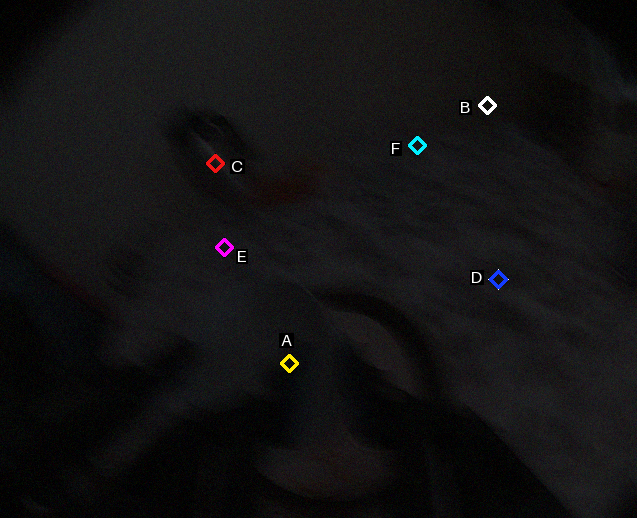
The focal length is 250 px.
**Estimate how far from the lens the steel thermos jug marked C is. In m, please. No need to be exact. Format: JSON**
{"answer_m": 0.41}

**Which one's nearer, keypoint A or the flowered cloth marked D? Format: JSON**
{"answer": "keypoint A"}

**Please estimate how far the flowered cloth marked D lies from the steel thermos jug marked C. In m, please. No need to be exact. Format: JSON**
{"answer_m": 0.50}

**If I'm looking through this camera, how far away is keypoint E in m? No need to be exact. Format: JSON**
{"answer_m": 0.49}

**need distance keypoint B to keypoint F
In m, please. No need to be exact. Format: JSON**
{"answer_m": 0.26}

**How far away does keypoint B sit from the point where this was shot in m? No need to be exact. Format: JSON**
{"answer_m": 0.38}

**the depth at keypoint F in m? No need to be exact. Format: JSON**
{"answer_m": 0.41}

